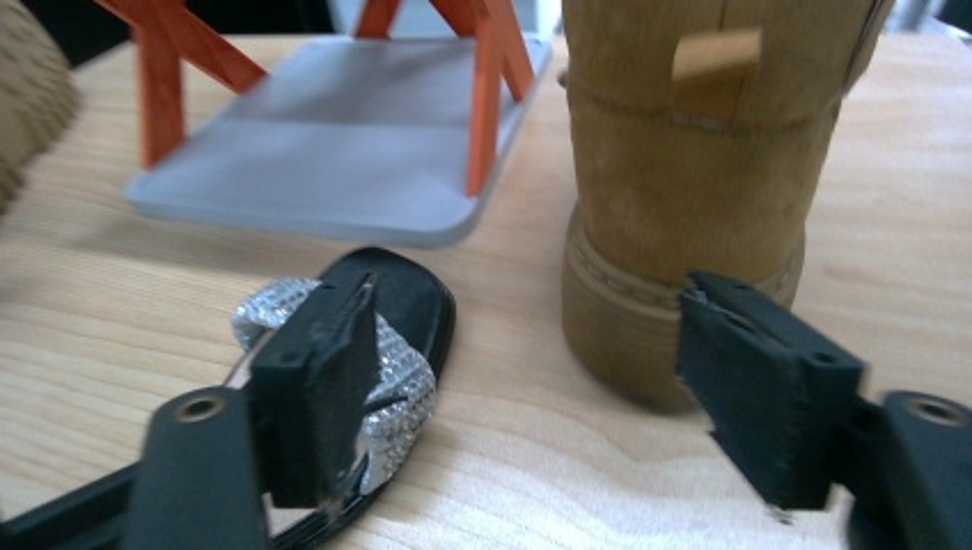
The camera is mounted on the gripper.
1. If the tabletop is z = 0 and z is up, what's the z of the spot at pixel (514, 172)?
about 0.000 m
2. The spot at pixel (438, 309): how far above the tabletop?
about 0.020 m
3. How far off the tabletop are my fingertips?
about 0.089 m
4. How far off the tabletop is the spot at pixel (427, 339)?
about 0.020 m
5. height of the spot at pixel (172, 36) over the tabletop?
about 0.072 m
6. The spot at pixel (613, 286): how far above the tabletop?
about 0.046 m
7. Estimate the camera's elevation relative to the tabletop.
about 0.175 m
